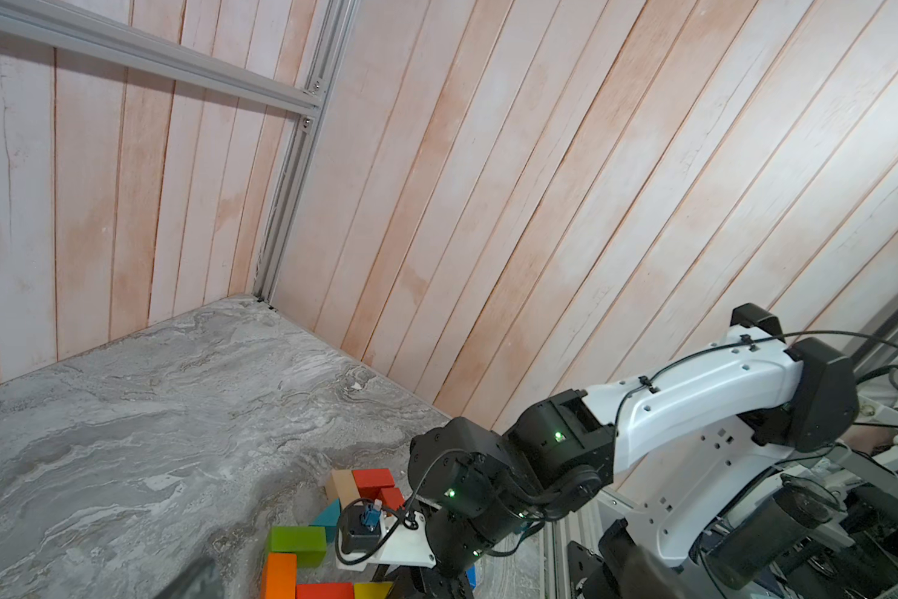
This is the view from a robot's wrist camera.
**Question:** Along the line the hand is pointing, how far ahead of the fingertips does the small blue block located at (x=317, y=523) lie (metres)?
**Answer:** About 0.266 metres

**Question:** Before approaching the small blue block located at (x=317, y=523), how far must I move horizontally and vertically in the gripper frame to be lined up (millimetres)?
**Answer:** Left 120 millimetres, then down 305 millimetres

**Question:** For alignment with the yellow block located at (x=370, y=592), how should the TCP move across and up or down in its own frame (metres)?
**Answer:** Left 0.055 metres, then down 0.331 metres

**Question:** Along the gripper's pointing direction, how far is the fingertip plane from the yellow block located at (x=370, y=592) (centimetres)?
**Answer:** About 20.7 centimetres

